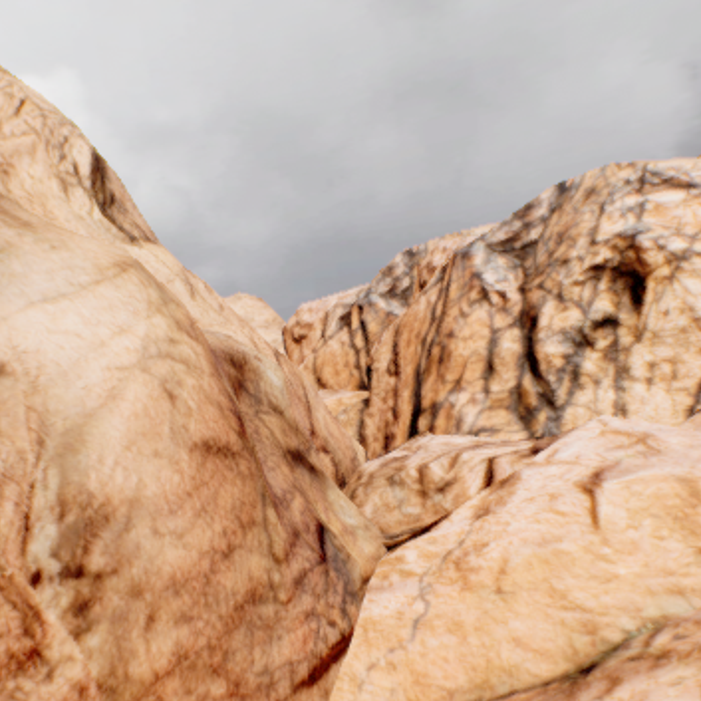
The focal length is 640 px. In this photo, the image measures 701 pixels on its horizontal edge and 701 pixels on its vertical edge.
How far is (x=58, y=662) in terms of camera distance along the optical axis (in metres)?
5.56

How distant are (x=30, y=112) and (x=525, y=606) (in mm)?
15122

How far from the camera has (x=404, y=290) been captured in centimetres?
4340

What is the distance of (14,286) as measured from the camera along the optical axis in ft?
24.1

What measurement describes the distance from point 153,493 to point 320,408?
10.2 metres

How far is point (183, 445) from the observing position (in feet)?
24.0

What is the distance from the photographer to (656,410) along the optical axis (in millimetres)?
20527

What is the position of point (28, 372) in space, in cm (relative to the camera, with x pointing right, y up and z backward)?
(-353, -27, -682)

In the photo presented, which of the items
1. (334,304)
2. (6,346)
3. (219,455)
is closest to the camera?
(6,346)

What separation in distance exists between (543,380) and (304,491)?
13923 millimetres

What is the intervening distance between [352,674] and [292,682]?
1209mm

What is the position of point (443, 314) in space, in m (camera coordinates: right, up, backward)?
(4.04, 1.36, -28.59)

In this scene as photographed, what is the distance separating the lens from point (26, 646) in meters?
5.40

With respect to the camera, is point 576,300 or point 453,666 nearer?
point 453,666

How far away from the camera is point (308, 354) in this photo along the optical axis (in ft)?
159

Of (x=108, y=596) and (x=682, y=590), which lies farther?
(x=682, y=590)

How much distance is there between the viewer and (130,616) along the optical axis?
6193 millimetres

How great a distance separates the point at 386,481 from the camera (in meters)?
13.6

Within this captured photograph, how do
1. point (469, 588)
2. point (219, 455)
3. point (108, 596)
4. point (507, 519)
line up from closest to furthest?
point (108, 596) → point (219, 455) → point (469, 588) → point (507, 519)

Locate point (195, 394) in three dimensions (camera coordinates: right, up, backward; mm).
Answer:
(-1938, -585, -7814)

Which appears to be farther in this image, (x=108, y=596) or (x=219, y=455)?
(x=219, y=455)

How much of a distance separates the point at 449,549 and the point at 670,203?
57.2 ft

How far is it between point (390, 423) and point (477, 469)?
18998 mm
